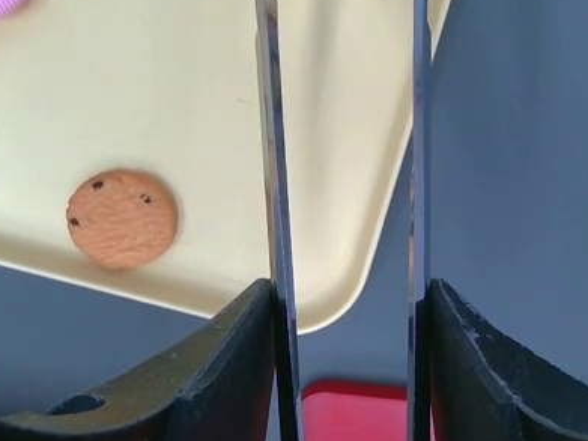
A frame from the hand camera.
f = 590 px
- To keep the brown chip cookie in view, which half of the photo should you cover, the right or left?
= right
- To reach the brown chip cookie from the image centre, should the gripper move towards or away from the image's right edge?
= away from
